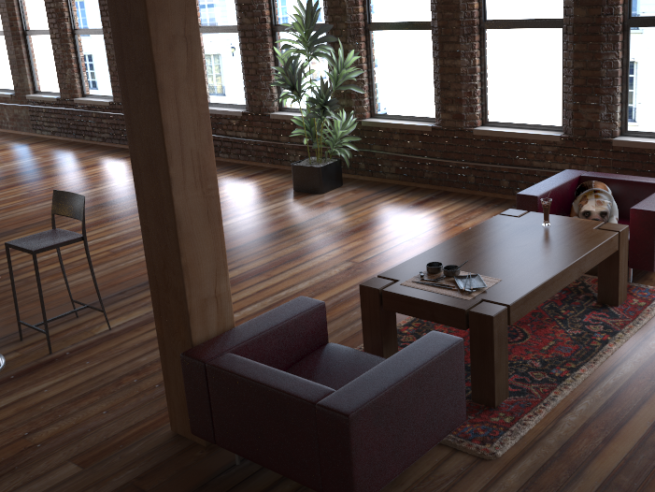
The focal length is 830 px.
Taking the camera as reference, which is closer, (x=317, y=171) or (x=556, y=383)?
(x=556, y=383)

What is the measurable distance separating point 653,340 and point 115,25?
361 cm

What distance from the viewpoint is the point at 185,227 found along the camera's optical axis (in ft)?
13.1

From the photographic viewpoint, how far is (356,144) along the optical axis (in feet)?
30.9

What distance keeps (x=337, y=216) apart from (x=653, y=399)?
424cm

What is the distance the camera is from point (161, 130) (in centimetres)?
382

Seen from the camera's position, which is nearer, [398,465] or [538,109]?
[398,465]

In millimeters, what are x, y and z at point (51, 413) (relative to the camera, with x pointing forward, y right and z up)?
(4819, -1576, -958)

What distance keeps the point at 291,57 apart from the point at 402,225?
2.24m

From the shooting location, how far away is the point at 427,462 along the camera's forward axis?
4.03 meters

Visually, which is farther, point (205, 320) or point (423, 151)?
point (423, 151)

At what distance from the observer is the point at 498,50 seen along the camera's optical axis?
26.4ft

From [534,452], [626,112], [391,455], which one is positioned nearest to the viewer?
[391,455]

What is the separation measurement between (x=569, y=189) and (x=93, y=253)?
4.23 meters

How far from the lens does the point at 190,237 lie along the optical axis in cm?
403

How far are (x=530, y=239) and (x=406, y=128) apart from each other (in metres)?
3.76

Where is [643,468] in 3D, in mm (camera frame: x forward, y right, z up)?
(3836, 1466, -1029)

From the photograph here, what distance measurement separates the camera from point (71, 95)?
13133mm

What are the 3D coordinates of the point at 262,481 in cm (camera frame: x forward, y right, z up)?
(401, -31, -112)

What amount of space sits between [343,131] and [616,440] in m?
5.52

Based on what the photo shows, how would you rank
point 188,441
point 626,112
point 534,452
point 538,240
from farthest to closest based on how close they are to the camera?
point 626,112 → point 538,240 → point 188,441 → point 534,452

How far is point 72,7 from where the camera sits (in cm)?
1273

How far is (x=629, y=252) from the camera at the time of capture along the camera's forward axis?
577cm
